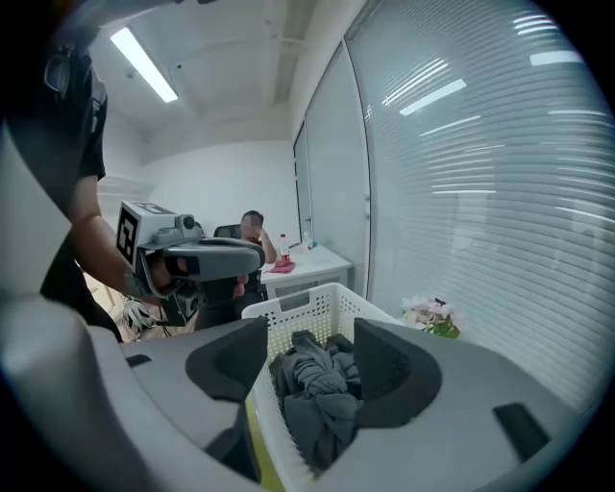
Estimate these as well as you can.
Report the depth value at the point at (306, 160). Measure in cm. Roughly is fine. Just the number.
170

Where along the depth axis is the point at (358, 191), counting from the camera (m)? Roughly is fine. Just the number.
0.80

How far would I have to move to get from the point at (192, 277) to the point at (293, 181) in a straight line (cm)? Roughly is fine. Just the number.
268

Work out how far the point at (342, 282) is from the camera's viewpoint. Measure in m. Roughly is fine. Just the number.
1.04

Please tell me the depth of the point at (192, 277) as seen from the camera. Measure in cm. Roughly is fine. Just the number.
13

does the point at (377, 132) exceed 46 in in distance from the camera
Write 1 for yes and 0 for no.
0

